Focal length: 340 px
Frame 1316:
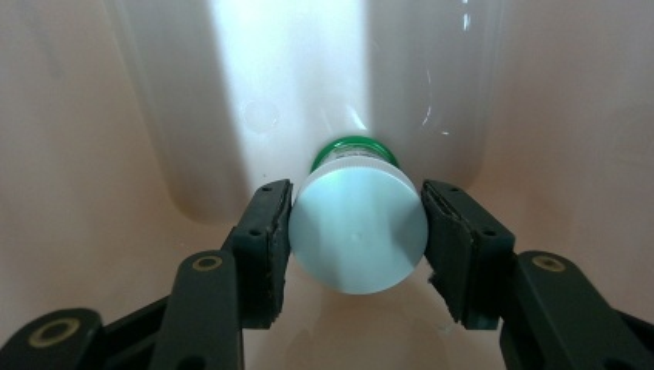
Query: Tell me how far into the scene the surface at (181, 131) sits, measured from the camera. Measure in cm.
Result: 13.9 cm.
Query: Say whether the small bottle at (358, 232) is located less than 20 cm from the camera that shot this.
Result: Yes.
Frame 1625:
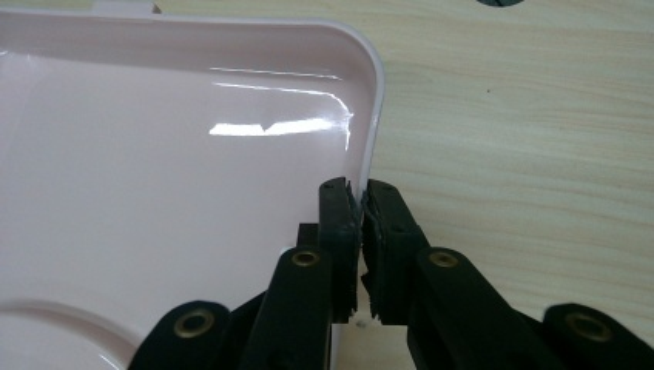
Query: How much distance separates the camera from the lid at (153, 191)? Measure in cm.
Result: 20.8 cm.
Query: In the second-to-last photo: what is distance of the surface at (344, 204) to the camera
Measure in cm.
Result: 8.6 cm.
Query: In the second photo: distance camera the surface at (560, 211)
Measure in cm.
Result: 19.6 cm.
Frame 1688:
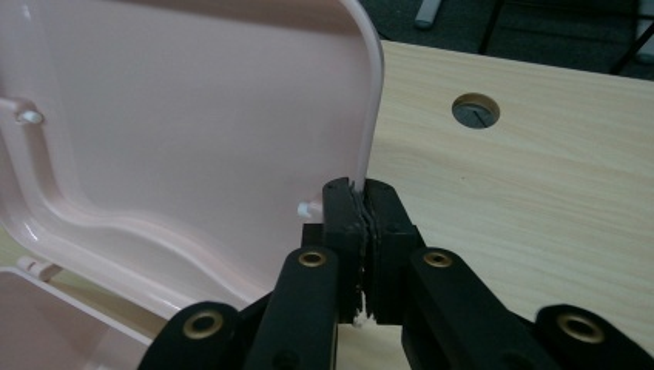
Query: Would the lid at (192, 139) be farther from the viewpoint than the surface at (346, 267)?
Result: Yes.
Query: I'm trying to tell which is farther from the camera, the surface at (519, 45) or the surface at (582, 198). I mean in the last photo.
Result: The surface at (519, 45).
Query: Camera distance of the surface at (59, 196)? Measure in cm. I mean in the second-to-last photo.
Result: 22.4 cm.
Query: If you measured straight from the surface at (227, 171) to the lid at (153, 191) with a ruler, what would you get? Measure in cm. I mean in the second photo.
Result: 5.3 cm.
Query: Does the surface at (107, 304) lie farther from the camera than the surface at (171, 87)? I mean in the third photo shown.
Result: Yes.
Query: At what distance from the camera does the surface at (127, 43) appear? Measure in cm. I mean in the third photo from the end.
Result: 12.4 cm.
